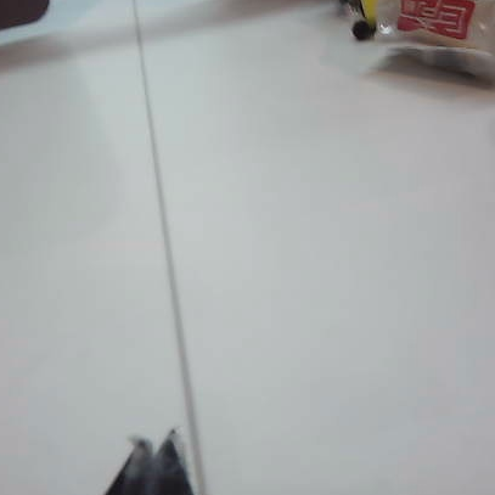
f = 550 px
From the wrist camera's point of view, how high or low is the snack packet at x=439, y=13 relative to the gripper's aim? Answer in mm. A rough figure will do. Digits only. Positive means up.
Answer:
+2
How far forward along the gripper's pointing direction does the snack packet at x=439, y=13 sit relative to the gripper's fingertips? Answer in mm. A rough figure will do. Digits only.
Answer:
380
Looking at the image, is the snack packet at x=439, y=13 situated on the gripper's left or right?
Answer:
right
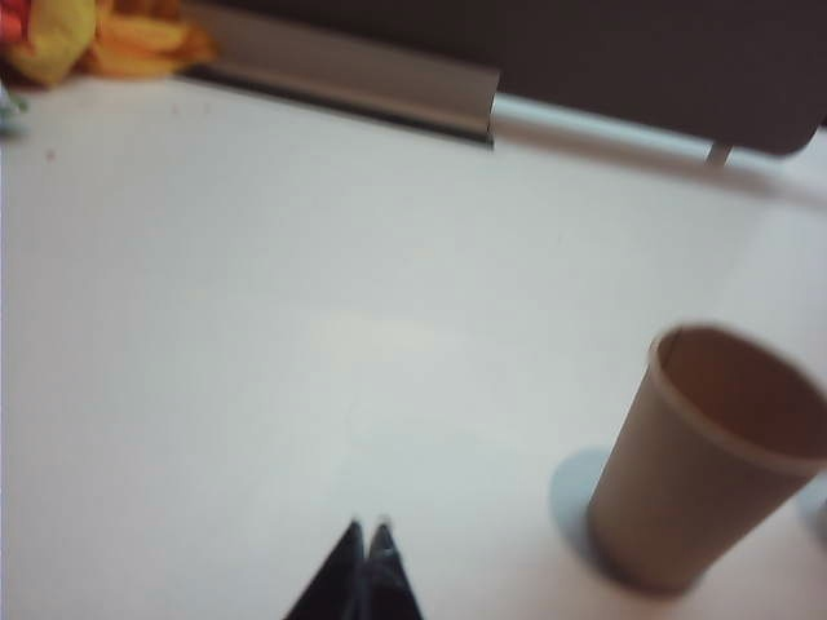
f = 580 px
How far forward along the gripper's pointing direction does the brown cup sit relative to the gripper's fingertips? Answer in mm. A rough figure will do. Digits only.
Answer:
89
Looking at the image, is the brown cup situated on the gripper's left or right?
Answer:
right
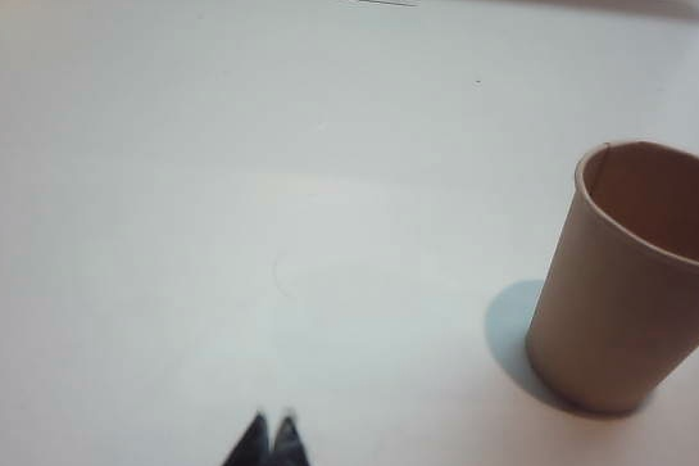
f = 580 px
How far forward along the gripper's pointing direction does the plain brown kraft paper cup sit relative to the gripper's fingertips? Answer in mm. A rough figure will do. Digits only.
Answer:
93
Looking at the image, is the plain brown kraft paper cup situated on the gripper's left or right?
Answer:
right
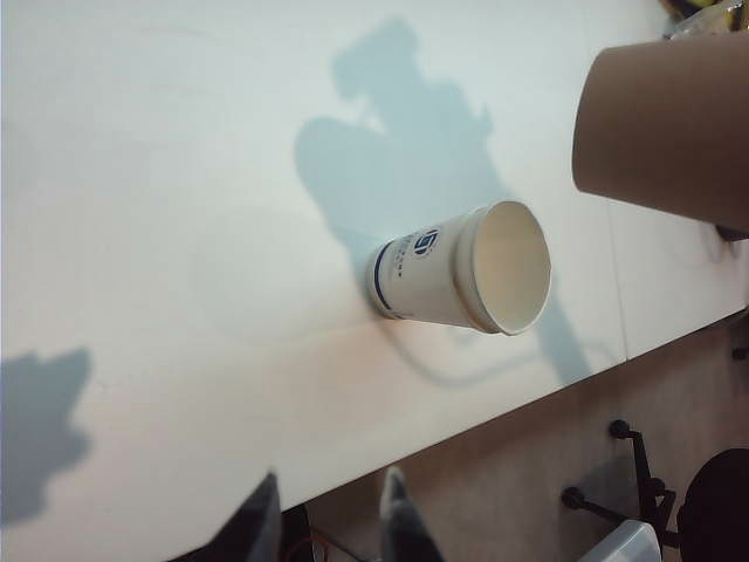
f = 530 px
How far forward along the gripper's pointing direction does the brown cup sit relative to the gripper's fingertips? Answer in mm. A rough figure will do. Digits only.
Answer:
107
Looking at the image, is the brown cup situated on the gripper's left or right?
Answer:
right
